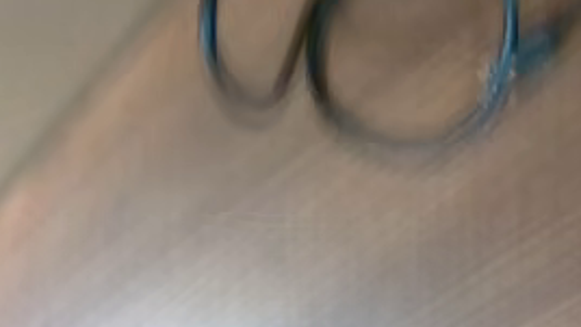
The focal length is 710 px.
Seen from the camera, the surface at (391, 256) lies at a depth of 319 millimetres.
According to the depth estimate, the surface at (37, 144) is 439 millimetres from the camera.
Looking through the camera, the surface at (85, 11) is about 374 millimetres away.
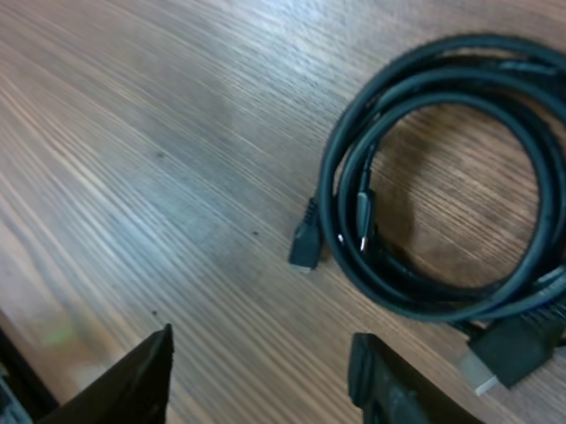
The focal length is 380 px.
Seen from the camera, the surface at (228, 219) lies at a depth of 229 millimetres.
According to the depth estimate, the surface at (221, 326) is 242 millimetres from the camera.
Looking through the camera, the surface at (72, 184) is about 291 millimetres away.
